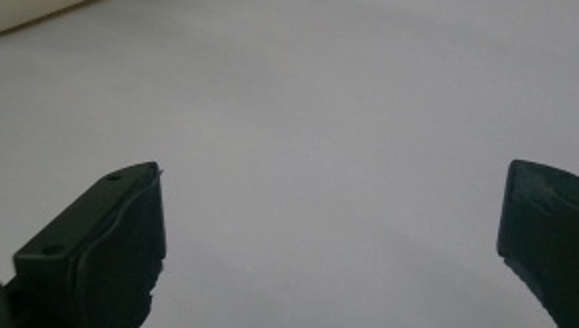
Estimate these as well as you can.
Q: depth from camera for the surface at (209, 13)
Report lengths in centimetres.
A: Somewhere near 34.4 cm.
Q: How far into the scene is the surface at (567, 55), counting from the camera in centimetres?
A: I'd say 27.7 cm.
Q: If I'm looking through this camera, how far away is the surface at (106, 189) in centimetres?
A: Estimated at 8.2 cm.
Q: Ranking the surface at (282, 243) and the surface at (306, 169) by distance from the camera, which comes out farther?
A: The surface at (306, 169) is the farther one.
